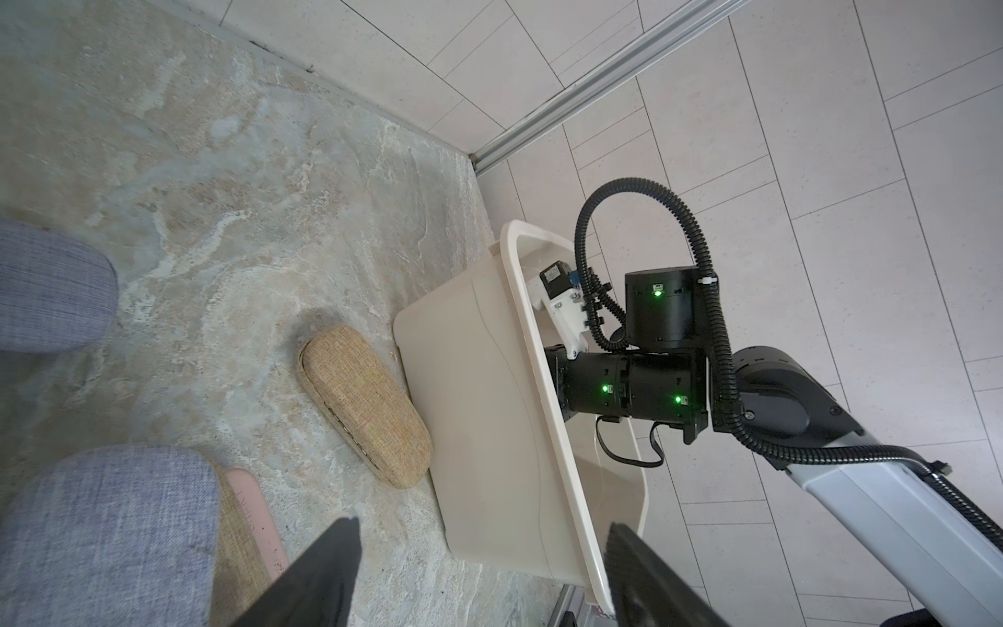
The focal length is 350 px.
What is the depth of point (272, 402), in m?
0.27
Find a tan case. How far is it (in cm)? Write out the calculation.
Location: (346, 380)
Endpoints: (314, 337), (420, 478)
Apparent size = sqrt((420 - 314)^2 + (478 - 337)^2) = 176 px
Real size: about 15.2 cm
Distance = focal length * real size / apparent size = 350 * 15.2 / 176 = 30.2 cm
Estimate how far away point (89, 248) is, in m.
0.19
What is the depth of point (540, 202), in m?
0.68
